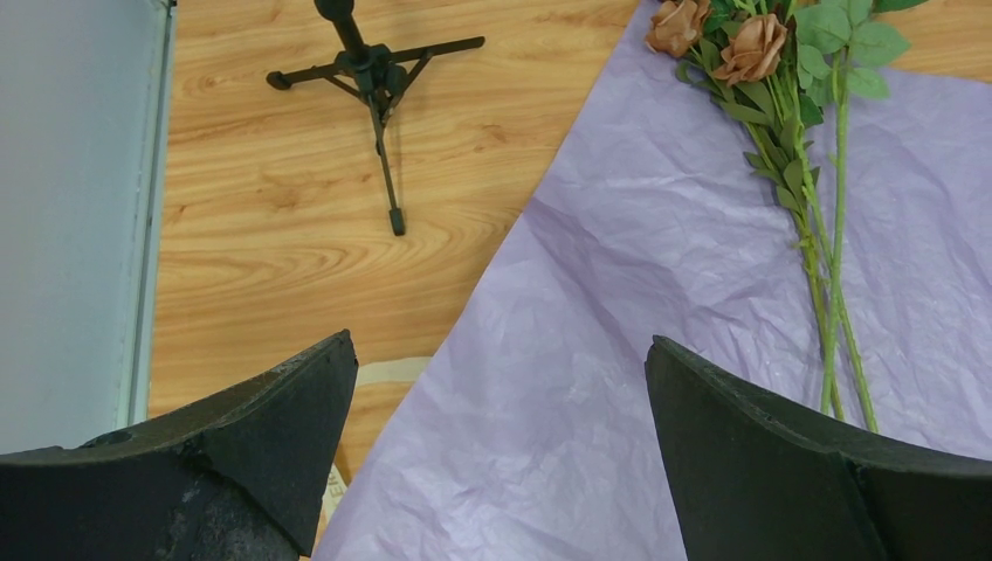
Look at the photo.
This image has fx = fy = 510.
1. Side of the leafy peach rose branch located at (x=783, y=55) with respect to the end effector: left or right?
Right.
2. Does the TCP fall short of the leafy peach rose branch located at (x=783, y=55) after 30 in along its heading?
Nope.
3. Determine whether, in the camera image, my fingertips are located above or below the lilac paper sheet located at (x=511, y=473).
Above.
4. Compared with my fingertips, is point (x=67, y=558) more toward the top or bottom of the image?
Bottom.
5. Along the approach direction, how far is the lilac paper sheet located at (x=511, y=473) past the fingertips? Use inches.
0.8 in.
